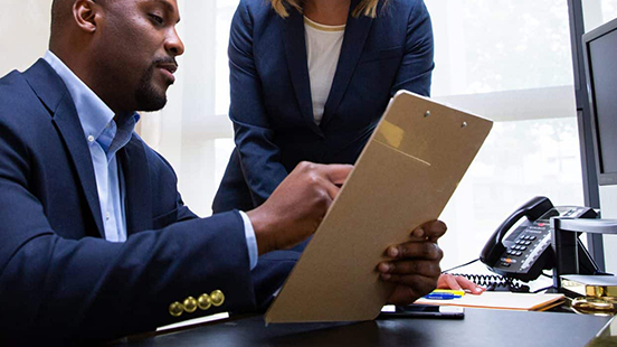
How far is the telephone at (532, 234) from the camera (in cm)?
180.7
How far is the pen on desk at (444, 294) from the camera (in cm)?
128.6
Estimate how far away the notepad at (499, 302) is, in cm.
122.1
